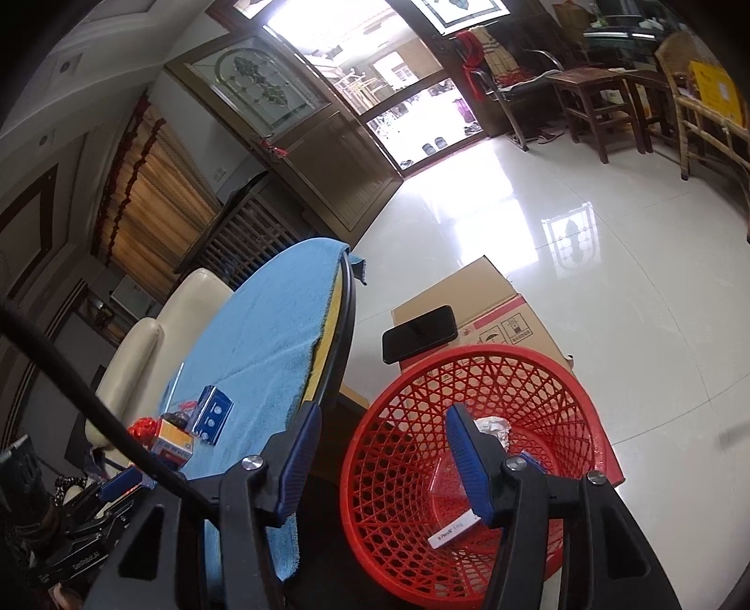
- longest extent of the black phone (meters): 0.144
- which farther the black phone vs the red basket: black phone
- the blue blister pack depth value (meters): 0.381
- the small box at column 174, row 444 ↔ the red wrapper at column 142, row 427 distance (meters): 0.067
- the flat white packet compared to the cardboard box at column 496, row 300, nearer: flat white packet
